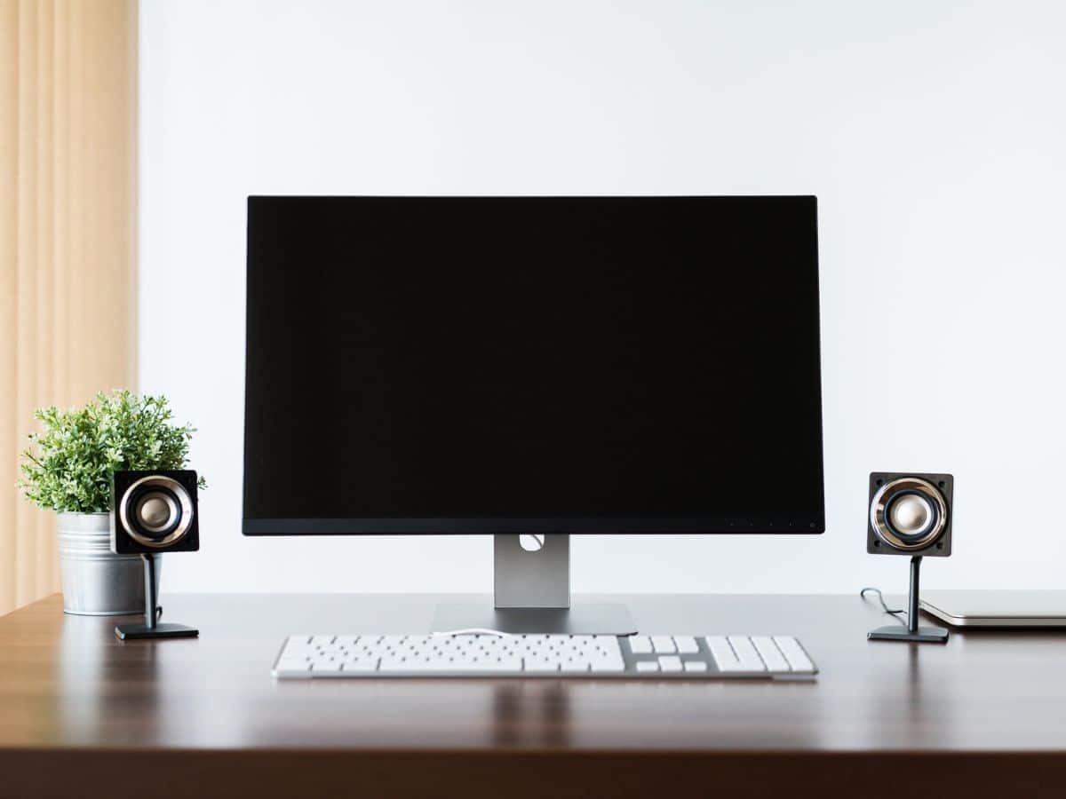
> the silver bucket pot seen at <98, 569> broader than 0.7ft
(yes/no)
no
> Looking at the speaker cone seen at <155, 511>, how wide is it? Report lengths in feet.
0.2ft
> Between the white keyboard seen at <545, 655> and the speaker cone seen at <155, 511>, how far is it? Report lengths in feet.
1.3ft
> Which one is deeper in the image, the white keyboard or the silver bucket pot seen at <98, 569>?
the silver bucket pot
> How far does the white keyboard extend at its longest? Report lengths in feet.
1.4ft
